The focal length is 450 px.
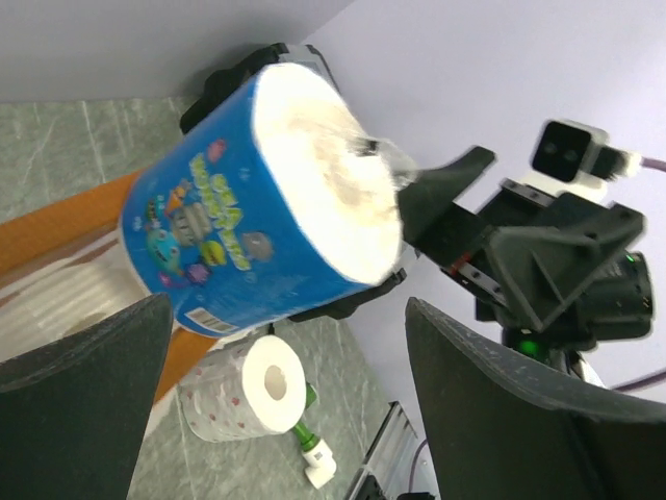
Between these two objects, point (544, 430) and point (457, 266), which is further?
point (457, 266)

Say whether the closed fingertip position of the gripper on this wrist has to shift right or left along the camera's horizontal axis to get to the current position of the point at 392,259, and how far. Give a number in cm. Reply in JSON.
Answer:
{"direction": "right", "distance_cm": 4.4}

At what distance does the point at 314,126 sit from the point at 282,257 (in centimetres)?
6.2

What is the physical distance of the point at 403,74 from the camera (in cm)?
74.7

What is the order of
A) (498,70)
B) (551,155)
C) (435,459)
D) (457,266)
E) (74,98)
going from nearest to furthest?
(435,459), (457,266), (551,155), (74,98), (498,70)

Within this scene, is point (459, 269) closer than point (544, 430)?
No

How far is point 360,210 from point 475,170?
0.627ft

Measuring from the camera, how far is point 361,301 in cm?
68.9

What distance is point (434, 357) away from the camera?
11.7cm

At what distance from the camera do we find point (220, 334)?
23.6 cm

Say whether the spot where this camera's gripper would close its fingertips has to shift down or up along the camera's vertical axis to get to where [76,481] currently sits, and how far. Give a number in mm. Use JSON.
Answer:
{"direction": "down", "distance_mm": 28}

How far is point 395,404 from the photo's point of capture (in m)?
0.946

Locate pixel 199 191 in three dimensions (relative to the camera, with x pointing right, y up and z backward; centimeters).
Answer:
(-5.8, 2.5, -19.0)

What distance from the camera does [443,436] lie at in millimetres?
110

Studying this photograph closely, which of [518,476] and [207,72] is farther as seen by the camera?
[207,72]

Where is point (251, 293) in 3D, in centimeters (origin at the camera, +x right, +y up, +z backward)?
(-3.7, -1.9, -20.1)

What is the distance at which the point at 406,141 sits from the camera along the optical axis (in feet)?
2.558

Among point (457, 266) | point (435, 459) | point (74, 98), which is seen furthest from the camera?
point (74, 98)

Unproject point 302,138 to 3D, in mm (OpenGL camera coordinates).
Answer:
(-13, 47, -190)

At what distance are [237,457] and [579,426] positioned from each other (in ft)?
1.974

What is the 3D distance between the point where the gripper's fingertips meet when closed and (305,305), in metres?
0.059

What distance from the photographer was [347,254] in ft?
0.622

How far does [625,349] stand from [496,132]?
410 mm

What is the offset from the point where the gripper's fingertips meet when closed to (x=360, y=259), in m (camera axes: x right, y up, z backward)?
(0.027, 0.014, -0.047)

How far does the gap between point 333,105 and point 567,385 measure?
17.7 cm

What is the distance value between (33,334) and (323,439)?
60.5 centimetres

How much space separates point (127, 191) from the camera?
235mm
